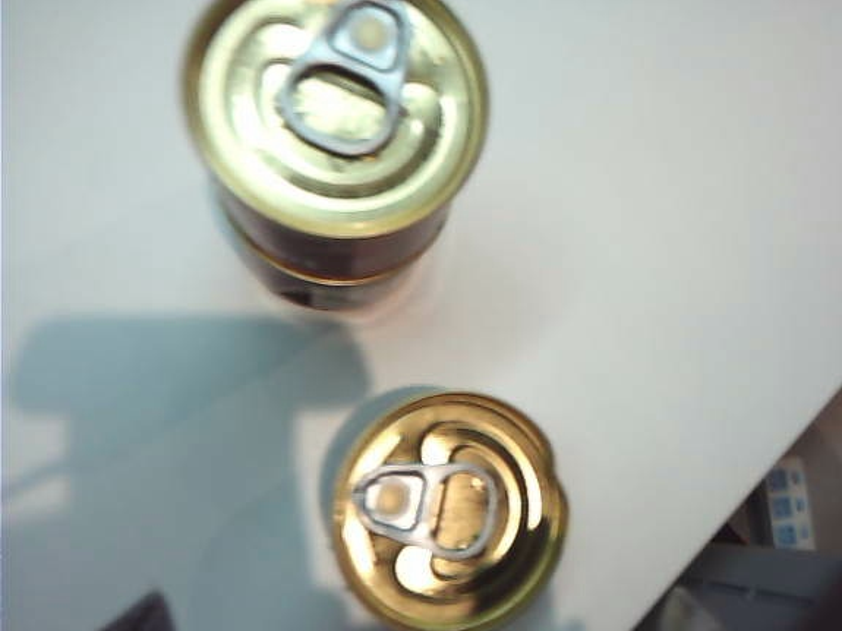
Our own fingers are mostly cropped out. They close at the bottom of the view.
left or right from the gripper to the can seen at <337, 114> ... left
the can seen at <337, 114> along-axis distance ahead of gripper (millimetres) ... 59
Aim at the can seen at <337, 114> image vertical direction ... up
